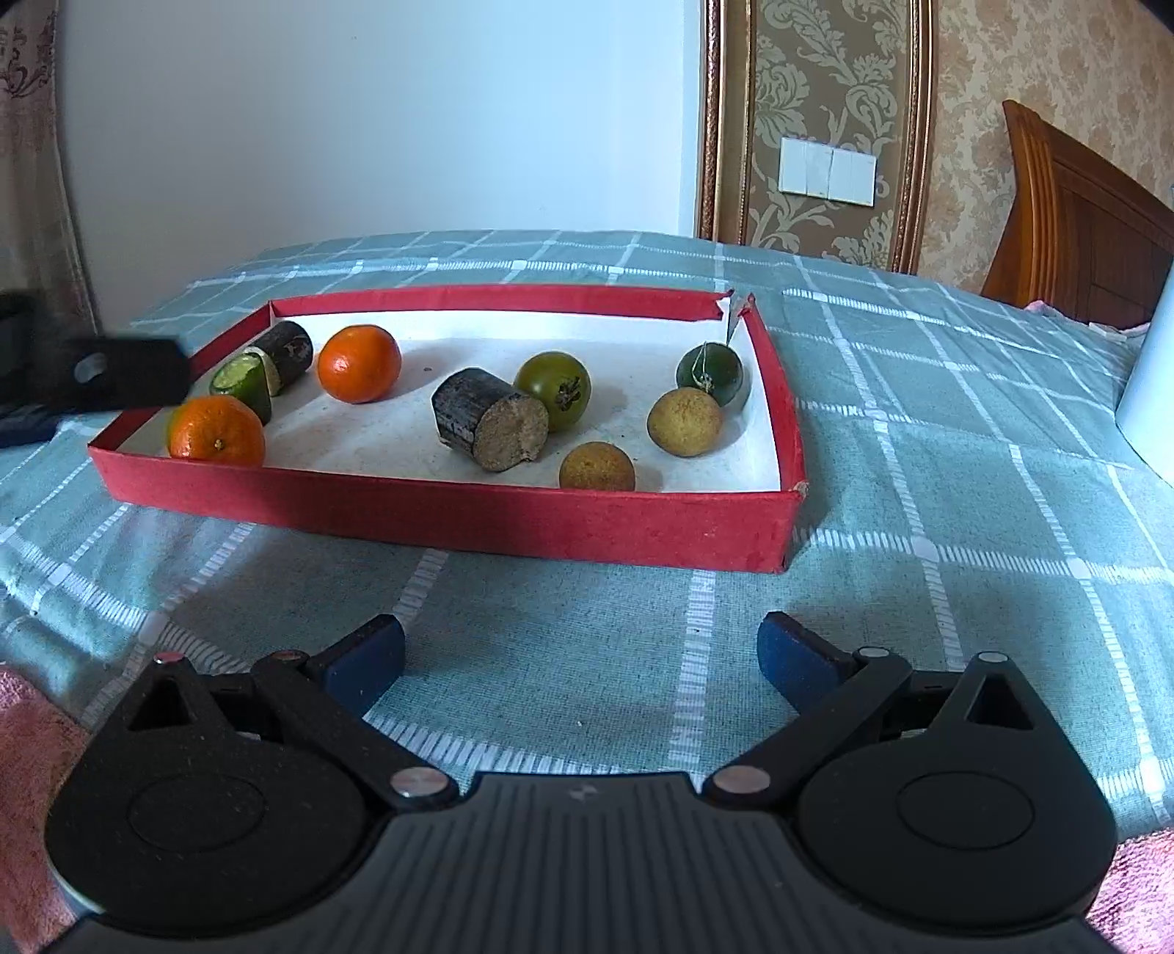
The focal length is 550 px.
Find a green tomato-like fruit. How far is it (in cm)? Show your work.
Location: (552, 381)
Edge pixels: (533, 356), (581, 416)
Size in the image = √((581 - 533)² + (416 - 356)²) = 77 px
True size ≈ 3.3 cm
Depth = focal length · true size / size in the image = 550 · 3.3 / 77 = 23.6 cm
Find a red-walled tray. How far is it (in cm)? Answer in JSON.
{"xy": [470, 518], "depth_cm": 17.0}
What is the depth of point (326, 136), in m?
0.706
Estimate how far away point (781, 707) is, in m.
0.135
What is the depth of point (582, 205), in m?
0.810
